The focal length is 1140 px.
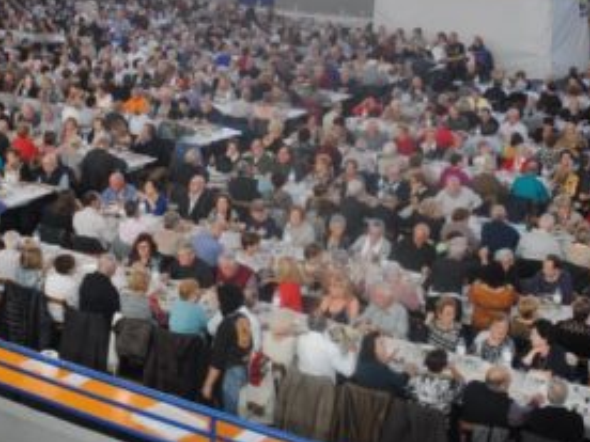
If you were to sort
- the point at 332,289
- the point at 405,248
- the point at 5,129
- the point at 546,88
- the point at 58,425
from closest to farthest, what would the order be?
the point at 58,425 < the point at 332,289 < the point at 405,248 < the point at 5,129 < the point at 546,88

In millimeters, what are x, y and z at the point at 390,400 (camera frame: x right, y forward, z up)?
(635, 7816, -1201)

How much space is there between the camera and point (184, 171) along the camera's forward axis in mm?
13681

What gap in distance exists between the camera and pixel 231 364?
8.62 metres

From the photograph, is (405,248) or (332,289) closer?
(332,289)

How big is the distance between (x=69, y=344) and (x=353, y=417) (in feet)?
8.72

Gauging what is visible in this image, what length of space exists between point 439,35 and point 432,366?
15.6m

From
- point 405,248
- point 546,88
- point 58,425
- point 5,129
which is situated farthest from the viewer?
point 546,88

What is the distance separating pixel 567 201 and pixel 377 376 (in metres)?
4.33

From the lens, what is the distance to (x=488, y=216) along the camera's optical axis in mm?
12041

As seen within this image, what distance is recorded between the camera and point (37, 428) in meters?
7.91

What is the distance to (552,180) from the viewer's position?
43.1 ft

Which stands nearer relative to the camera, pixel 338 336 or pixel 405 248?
pixel 338 336

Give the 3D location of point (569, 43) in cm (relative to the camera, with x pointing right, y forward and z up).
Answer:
(554, 2306, 359)

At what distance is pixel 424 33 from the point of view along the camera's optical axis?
2367 centimetres

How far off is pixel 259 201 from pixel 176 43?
10.7 meters

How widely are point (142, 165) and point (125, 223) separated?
2973 millimetres

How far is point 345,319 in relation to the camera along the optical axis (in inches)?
362

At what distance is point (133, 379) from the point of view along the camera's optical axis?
30.7 feet

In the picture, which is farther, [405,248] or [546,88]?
[546,88]

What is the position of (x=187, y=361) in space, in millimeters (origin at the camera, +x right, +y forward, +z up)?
(-836, 8865, -1083)

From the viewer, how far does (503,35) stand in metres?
22.6

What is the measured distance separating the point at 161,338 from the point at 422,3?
1602 cm
